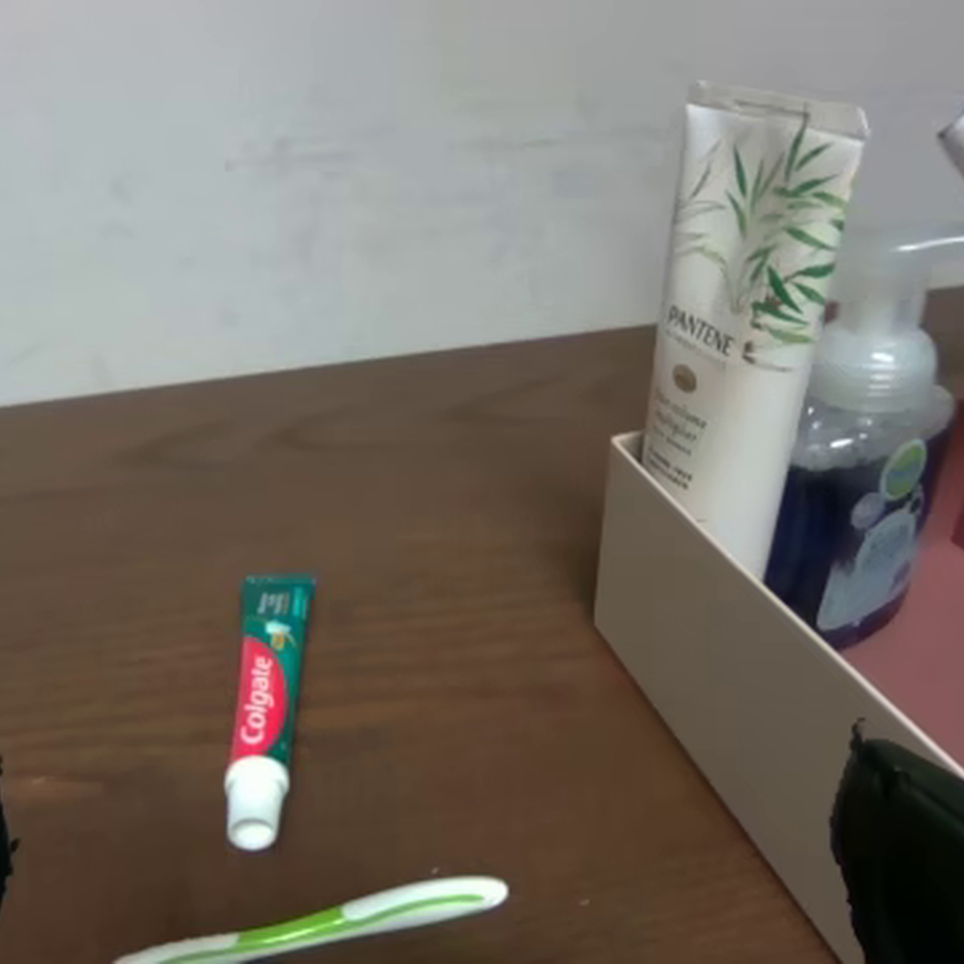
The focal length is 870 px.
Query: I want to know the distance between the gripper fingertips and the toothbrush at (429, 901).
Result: The gap is 0.188 metres.
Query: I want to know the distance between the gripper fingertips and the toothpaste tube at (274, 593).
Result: The gap is 0.295 metres.
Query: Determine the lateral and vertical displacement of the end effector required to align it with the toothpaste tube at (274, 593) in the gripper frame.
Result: Move the gripper 0.057 metres to the left and 0.140 metres down.
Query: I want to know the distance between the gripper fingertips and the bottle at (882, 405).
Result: The gap is 0.270 metres.
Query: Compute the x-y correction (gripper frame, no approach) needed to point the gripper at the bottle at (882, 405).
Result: Aligning the claw with the bottle at (882, 405) in the gripper frame takes 0.165 metres to the right and 0.035 metres down.
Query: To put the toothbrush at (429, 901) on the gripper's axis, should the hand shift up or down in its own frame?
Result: For pointing at the toothbrush at (429, 901), the required vertical shift in the gripper's own frame is down.
